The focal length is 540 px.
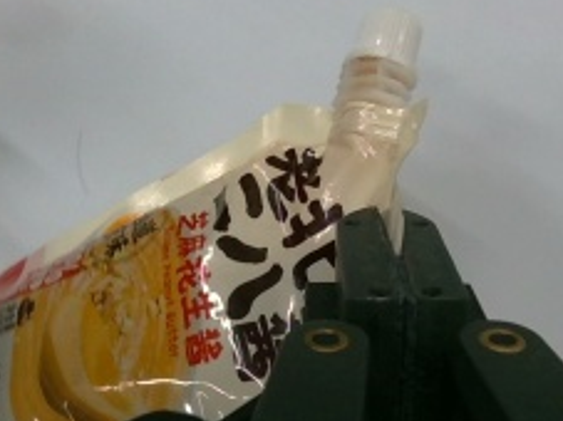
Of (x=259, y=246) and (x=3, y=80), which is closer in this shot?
(x=259, y=246)

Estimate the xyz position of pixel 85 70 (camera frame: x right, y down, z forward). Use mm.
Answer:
(-80, -58, 232)

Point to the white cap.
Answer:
(385, 38)

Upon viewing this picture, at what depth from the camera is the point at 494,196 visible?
18.2cm

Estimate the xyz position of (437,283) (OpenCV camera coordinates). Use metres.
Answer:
(0.025, 0.012, 0.083)

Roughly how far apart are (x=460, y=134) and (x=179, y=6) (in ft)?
0.447

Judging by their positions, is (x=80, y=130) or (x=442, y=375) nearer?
(x=442, y=375)

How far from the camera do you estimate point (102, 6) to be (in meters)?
0.249

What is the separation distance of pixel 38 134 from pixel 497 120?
0.176 metres

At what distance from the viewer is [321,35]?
0.227 m

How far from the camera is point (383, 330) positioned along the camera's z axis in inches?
3.15

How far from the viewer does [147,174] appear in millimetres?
203

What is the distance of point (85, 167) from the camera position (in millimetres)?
208

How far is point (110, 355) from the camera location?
114 millimetres

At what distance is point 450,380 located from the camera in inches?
3.08

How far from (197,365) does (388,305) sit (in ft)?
0.142

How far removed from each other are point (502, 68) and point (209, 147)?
120 millimetres
